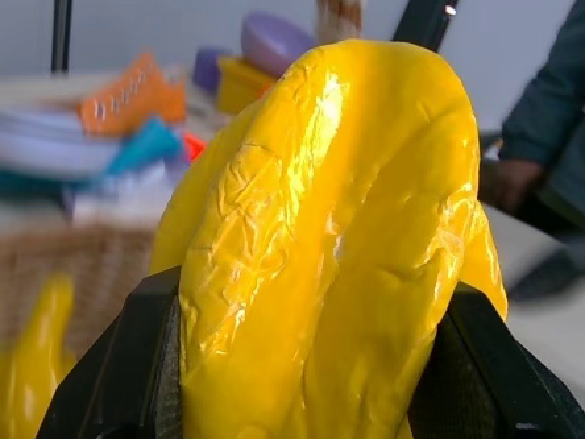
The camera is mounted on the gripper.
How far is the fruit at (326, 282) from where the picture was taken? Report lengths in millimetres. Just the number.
79
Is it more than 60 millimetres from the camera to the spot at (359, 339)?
Yes
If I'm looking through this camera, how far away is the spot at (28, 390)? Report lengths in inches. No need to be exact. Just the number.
7
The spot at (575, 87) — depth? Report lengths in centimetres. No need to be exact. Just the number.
87
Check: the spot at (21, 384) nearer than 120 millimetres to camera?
No
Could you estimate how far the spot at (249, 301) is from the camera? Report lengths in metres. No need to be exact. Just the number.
0.07
